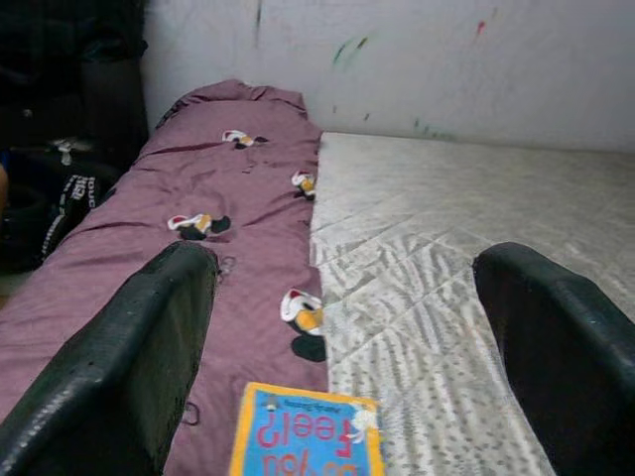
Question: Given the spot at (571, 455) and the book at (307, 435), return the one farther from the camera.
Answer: The book at (307, 435), it's more distant.

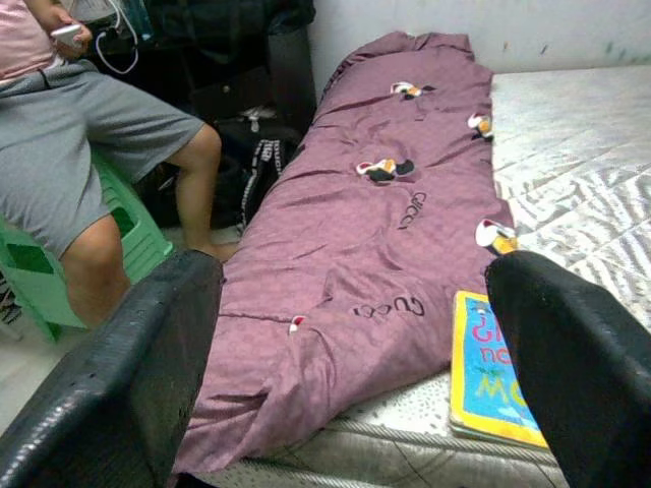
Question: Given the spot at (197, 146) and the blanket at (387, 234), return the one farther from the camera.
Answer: The spot at (197, 146), it's more distant.

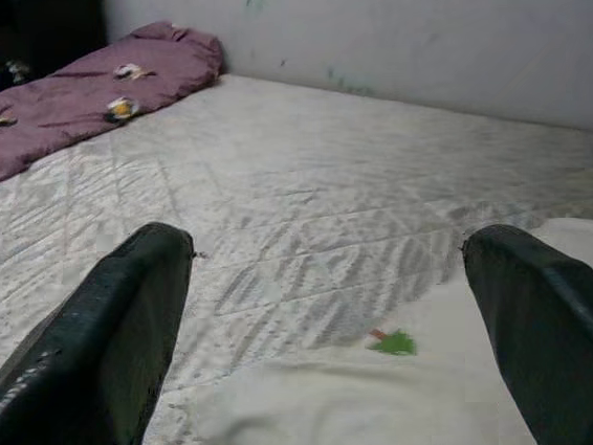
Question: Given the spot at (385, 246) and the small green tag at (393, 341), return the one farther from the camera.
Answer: The spot at (385, 246), it's more distant.

